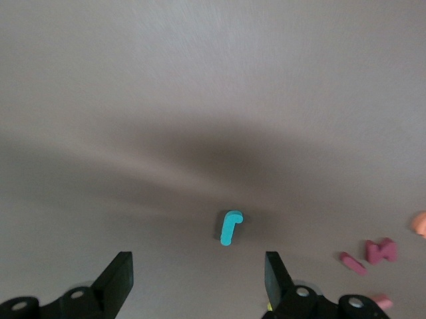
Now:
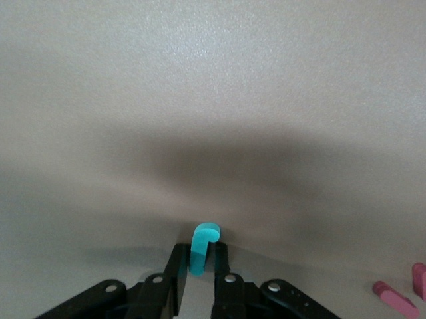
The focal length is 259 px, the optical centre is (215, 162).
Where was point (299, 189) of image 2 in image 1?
[293, 189]
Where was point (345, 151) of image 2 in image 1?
[324, 166]
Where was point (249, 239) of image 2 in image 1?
[259, 222]
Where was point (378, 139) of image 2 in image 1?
[345, 160]
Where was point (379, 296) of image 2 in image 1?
[342, 261]
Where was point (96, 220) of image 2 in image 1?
[156, 206]
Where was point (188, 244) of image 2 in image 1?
[218, 224]
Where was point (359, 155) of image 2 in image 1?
[333, 169]
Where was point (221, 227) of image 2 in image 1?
[241, 213]
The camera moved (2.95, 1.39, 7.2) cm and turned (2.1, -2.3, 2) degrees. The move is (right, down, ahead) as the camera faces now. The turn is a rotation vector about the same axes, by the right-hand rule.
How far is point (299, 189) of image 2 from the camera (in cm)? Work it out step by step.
In image 1: (293, 189)
Lens distortion: small
With the camera's turn undone = (293, 189) rotated by (-2.1, 2.3, -2) degrees = (306, 196)
Parallax in x = 306 - 299 = 7 px, too small to triangulate
Depth ≈ 14.3 cm
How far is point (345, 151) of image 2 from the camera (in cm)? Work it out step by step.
In image 1: (324, 166)
Lens distortion: small
With the camera's turn undone = (324, 166) rotated by (-2.1, 2.3, -2) degrees = (337, 172)
Parallax in y = 172 - 151 = 21 px
Pixels from centre = 172 - 162 = 10 px
Depth = (focal length * move down - pixels from centre * move ahead) / parallax = (259 * 1.39 - 10 * 7.2) / 21 = (360.01 - 72) / 21 = 288.01 / 21 = 13.7 cm
